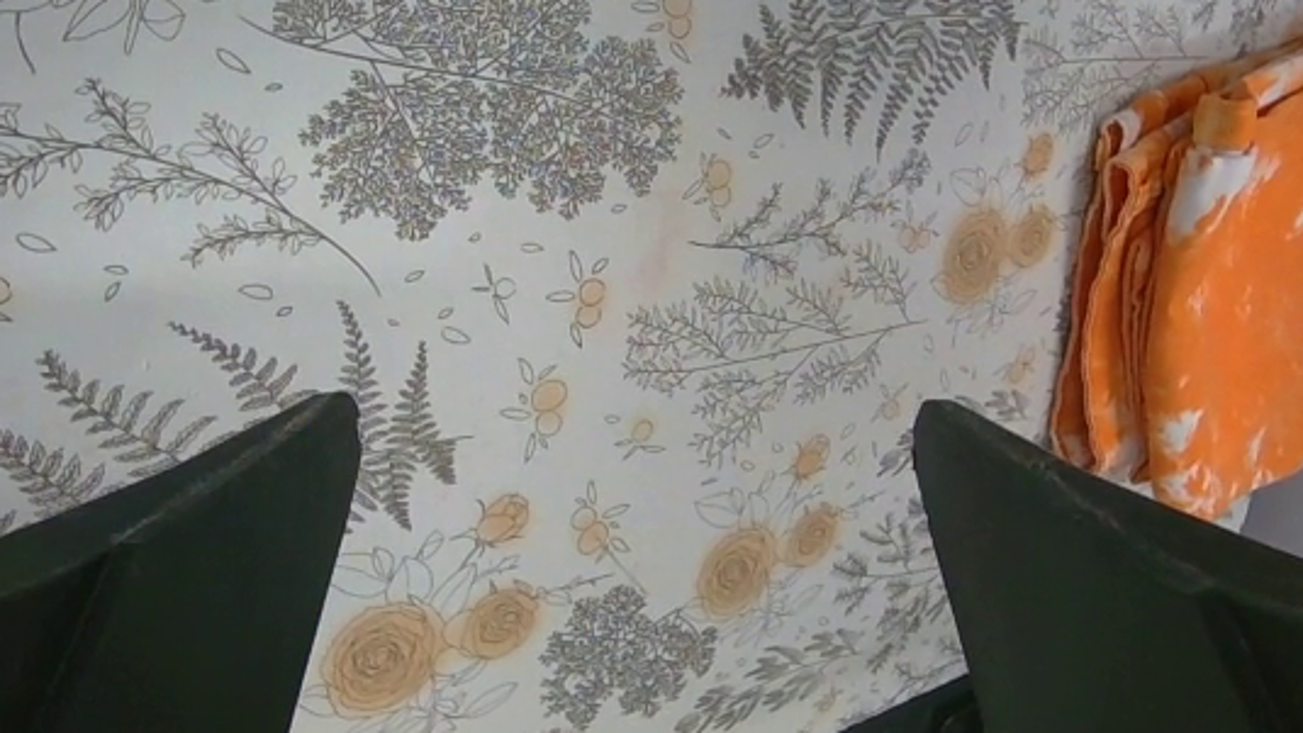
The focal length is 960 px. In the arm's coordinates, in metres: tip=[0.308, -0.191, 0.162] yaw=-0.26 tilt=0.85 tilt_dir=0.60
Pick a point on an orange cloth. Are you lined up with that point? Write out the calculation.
Orange cloth: at (1243, 174)
Where the gripper would land if it went straight down: (330, 254)
Error right in the picture ≈ 0.375 m
Error up in the picture ≈ 0.001 m
Picture right, in the arm's axes = (cos(yaw), sin(yaw)) = (cos(-0.26), sin(-0.26)) = (0.966, -0.257)
Picture up, in the arm's axes = (-sin(yaw), cos(yaw)) = (0.257, 0.966)
Move = error right · picture right + error up · picture up = 0.375 · (0.966, -0.257) + 0.001 · (0.257, 0.966) = (0.363, -0.095) m
Target = tip + move = (0.308, -0.191) + (0.363, -0.095) = (0.671, -0.286) m
Length of the move = √(0.363² + (-0.095)²) = 0.375 m
Lined up (within 0.02 m)? 0.375 ≥ 0.02, so no
